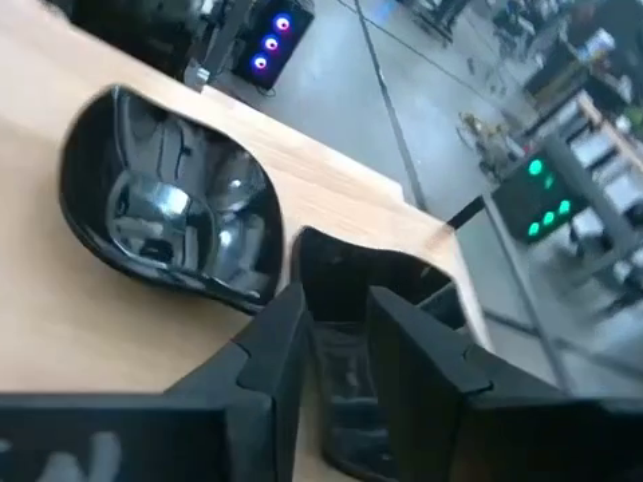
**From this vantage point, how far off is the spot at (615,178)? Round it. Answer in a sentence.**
The spot at (615,178) sits about 10 feet away.

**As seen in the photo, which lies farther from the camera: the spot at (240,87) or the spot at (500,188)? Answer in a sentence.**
The spot at (500,188) is farther.

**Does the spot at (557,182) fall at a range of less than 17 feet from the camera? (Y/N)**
Y

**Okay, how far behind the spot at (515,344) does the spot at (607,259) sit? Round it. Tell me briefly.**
Estimated 2 feet.

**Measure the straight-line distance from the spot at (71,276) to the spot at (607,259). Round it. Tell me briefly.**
Somewhere around 11 feet.

